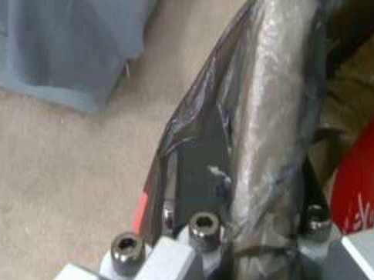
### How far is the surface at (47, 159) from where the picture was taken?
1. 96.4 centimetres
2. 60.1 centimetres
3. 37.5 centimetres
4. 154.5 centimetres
2. 60.1 centimetres

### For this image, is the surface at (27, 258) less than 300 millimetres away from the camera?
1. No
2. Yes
1. No

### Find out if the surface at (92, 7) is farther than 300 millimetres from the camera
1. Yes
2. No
1. Yes

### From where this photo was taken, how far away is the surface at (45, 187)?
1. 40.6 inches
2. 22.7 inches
2. 22.7 inches

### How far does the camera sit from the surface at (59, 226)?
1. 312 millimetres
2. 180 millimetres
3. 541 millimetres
3. 541 millimetres

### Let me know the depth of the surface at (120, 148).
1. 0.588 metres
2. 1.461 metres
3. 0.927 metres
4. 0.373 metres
1. 0.588 metres

